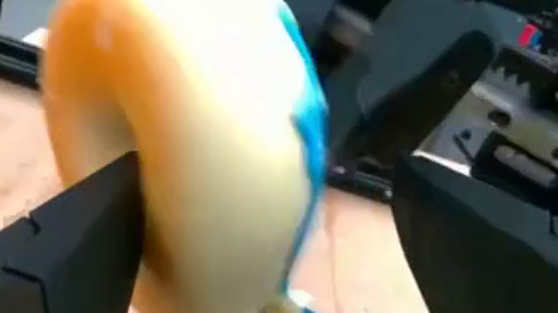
What distance lies between the pale donut and the tips of the gripper in centimeters?
Answer: around 3.5 cm
